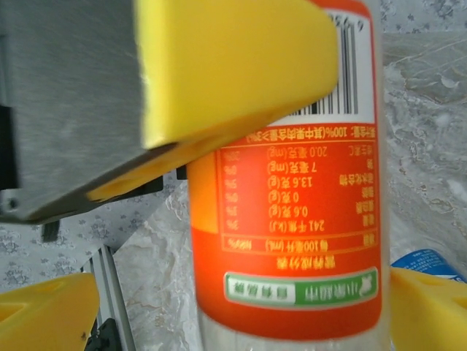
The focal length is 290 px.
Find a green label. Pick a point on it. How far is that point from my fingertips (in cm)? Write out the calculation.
Where the fingertips would meet: at (237, 283), depth ~ 9.3 cm
Green label: at (343, 290), depth ~ 6.0 cm
Ahead = object depth - fingertip depth = 6.0 - 9.3 = -3.3 cm
Right of the fingertips ~ 2.2 cm
Down from the fingertips ~ -1.1 cm
Distance = sqrt(ahead**2 + right**2 + down**2) = sqrt((-3.3)**2 + 2.2**2 + (-1.1)**2) = 4.1 cm
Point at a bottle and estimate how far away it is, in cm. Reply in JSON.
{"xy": [287, 201], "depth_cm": 6.0}
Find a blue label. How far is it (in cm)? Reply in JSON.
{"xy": [427, 261], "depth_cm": 23.5}
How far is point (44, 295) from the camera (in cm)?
7.4
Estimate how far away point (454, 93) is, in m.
0.38
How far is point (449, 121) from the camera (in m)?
0.36
